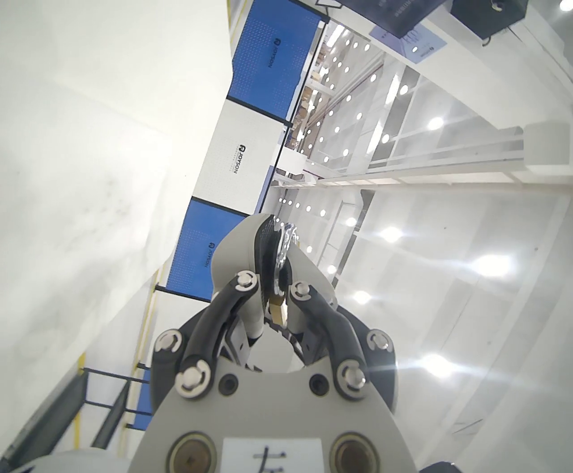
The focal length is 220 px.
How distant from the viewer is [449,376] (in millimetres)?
6401

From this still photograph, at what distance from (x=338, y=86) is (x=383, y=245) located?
8835 millimetres

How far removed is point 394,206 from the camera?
8.742 meters

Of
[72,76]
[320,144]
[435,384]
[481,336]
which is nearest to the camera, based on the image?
[72,76]

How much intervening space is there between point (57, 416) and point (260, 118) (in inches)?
142.49

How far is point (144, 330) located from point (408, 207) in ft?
30.088

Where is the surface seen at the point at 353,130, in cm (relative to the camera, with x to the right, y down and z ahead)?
(370.4, -522.4, 1036.7)

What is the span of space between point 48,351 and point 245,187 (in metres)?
3.088

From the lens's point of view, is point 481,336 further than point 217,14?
Yes

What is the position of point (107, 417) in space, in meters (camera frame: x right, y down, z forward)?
(-1.329, 1.400, 1.518)

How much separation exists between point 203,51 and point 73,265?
1.191ft

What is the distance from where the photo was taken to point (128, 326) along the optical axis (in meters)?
2.798

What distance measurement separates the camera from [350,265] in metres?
10.079

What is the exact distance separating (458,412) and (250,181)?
9.031 meters

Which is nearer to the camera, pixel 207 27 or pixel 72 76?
pixel 72 76

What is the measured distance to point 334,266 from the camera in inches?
418.55

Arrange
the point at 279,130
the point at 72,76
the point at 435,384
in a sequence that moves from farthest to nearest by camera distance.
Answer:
the point at 435,384 > the point at 279,130 > the point at 72,76

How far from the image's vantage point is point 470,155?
5.910 m

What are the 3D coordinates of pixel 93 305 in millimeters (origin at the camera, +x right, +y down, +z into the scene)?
(-263, 97, 290)

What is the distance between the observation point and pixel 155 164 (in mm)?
320

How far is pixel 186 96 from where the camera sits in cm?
33.6

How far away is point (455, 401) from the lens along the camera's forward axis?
19.940 feet

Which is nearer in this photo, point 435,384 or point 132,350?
point 132,350
